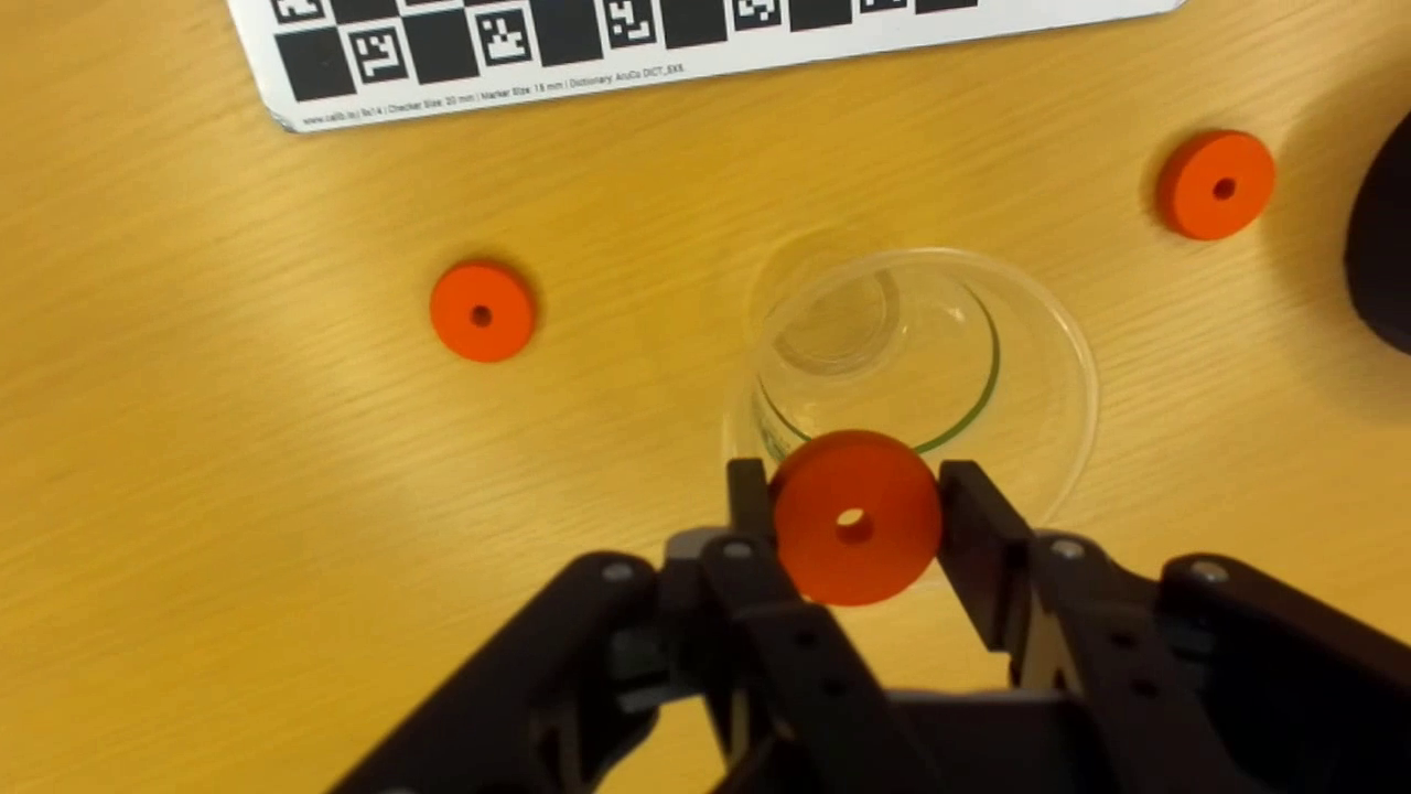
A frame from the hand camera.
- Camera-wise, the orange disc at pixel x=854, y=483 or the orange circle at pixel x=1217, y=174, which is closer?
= orange disc
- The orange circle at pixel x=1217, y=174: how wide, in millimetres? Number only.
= 38
